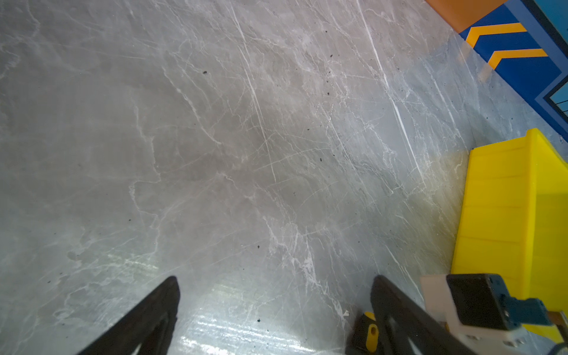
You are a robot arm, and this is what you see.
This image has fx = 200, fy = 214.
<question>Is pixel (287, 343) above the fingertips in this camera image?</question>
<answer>No.</answer>
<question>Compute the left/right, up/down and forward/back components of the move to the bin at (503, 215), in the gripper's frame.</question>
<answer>30.4 cm to the right / 7.7 cm down / 14.9 cm forward.</answer>
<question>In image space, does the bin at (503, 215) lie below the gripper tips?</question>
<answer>No.</answer>
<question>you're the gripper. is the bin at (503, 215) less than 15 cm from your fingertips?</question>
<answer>No.</answer>
